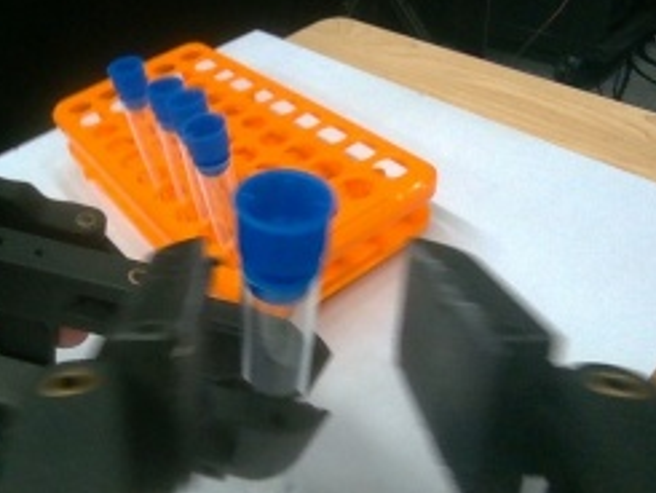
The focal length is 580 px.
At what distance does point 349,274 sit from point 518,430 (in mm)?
212

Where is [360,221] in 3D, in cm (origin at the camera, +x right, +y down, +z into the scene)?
(1.4, -1.2, 27.2)

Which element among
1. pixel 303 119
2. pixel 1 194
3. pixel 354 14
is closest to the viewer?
pixel 1 194

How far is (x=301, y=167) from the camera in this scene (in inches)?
12.02

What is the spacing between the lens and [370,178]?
29.3 centimetres

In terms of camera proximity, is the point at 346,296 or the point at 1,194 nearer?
the point at 1,194

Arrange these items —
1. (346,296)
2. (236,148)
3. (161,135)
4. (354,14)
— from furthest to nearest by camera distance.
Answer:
(354,14), (236,148), (346,296), (161,135)

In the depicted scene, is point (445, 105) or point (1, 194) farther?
point (445, 105)

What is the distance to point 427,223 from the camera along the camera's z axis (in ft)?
1.03

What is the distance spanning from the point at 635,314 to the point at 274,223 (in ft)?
0.79

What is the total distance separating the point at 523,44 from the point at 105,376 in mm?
1604

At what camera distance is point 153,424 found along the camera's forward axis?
74 mm

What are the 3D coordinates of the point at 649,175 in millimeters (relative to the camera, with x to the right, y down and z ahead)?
(192, -43, 382)

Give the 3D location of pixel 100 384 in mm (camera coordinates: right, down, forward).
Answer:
(-27, 16, 66)

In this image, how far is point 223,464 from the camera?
4.72 inches

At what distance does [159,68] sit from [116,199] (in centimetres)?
11.8

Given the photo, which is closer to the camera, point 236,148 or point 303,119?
point 236,148

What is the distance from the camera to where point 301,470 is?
9.21 inches

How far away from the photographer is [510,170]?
0.36 meters

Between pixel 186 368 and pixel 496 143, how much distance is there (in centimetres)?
34.5

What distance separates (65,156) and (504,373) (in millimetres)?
420

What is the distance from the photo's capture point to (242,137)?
33.0 centimetres

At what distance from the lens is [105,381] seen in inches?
2.62
